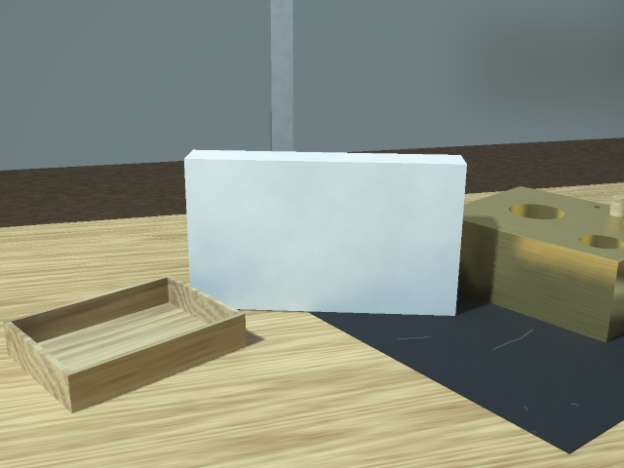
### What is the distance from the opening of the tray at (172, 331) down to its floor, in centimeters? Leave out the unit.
1.9

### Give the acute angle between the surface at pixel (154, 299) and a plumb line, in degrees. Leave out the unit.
0

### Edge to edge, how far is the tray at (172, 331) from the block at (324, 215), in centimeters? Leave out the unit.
0.6

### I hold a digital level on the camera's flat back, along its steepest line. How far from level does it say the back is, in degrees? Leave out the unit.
72

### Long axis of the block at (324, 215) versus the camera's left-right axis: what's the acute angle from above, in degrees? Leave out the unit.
3

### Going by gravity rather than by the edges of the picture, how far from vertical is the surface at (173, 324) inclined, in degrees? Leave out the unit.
90

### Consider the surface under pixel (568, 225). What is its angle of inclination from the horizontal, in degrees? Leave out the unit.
0

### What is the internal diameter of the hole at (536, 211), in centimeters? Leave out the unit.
4.1

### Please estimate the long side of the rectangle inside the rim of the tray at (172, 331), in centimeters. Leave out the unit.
11.0

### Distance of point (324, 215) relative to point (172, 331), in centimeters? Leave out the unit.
12.5

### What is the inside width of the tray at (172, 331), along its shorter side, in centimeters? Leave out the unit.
8.2

